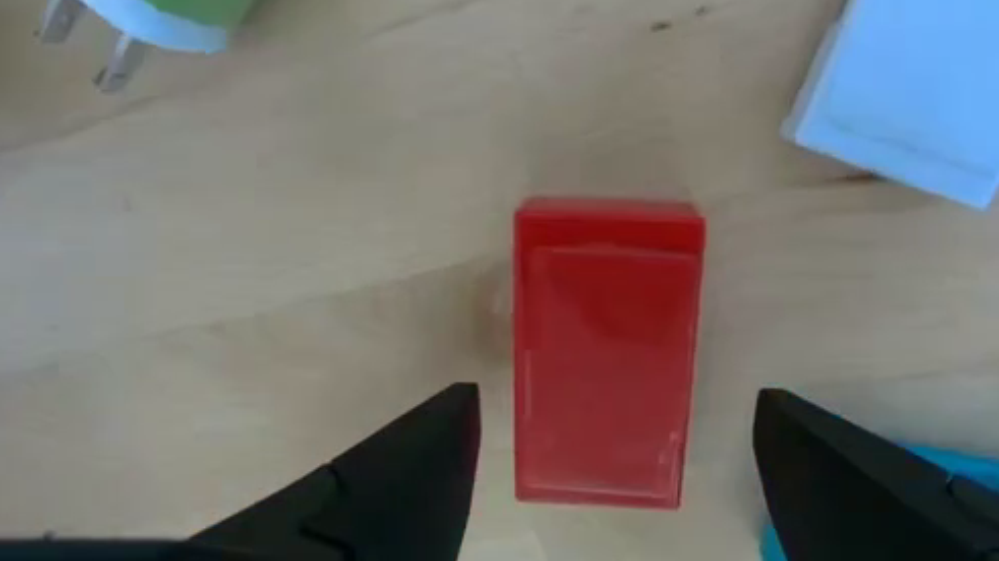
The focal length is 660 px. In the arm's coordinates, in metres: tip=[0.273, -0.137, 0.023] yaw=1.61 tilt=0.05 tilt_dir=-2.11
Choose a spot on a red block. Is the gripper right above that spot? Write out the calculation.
Red block: at (603, 350)
Going straight down, the gripper lands at: (612, 397)
Error right in the picture ≈ -0.002 m
Error up in the picture ≈ 0.008 m
Picture right, in the arm's axes = (cos(yaw), sin(yaw)) = (cos(1.61), sin(1.61)) = (-0.039, 0.999)
Picture up, in the arm's axes = (-sin(yaw), cos(yaw)) = (-0.999, -0.039)
Move = error right × picture right + error up × picture up = -0.002 × (-0.039, 0.999) + 0.008 × (-0.999, -0.039) = (-0.008, -0.002) m
Target = tip + move = (0.273, -0.137) + (-0.008, -0.002) = (0.265, -0.139) m
Distance to move = √((-0.008)² + (-0.002)²) = 0.008 m
Lined up (within 0.02 m)? 0.008 < 0.02, so yes
